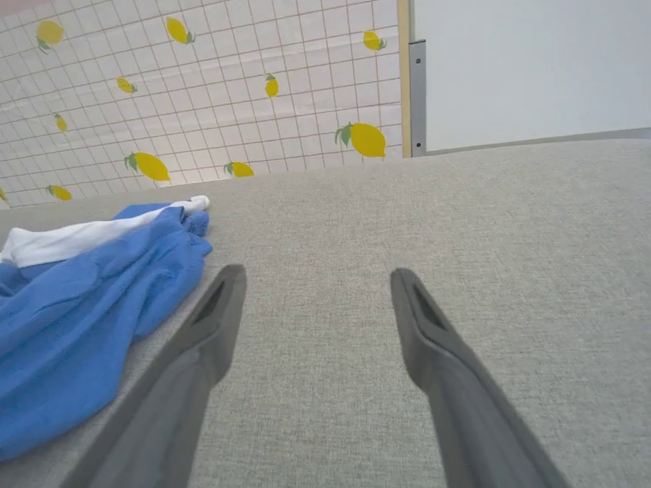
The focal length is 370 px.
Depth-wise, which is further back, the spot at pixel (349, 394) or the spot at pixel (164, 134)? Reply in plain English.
The farther one is the spot at pixel (164, 134).

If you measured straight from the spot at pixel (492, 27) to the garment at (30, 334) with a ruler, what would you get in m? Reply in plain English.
Estimated: 1.041 m.

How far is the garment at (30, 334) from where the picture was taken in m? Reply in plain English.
Approximately 0.174 m.

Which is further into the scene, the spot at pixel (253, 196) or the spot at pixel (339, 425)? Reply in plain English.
Probably the spot at pixel (253, 196).

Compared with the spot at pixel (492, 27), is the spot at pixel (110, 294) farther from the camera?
No

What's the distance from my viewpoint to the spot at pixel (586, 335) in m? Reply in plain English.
Close to 0.190 m.

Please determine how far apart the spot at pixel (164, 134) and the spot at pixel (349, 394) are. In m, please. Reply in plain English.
~0.925 m

